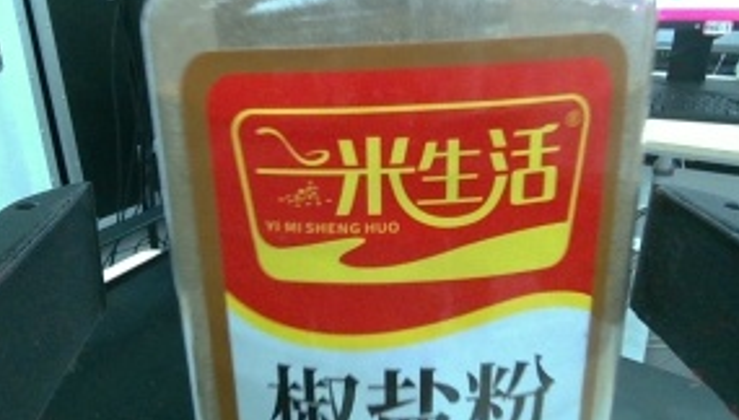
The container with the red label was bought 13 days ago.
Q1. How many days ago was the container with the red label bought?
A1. It was bought 13 days ago.

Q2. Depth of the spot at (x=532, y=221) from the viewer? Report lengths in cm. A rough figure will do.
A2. The camera is 8cm from the spot at (x=532, y=221).

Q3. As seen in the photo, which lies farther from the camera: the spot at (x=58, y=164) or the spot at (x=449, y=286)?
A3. Probably the spot at (x=58, y=164).

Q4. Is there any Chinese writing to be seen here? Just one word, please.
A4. Yes

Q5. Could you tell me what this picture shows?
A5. A container with a red, yellow and white label bearing Chinese characters is seen up close between two dark gripper jaws, with a cluttered indoor area behind it.

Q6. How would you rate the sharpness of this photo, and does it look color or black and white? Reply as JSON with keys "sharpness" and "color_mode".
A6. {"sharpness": "somewhat soft", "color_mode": "color"}

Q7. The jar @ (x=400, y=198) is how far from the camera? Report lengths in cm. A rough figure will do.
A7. Close to 7cm.

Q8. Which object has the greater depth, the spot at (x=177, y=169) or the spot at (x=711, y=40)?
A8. The spot at (x=711, y=40) is deeper.

